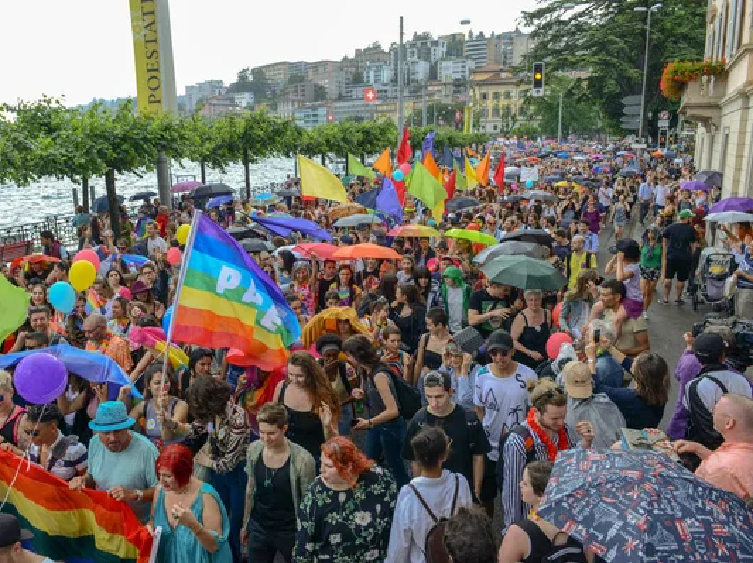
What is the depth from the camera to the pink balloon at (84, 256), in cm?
927.3
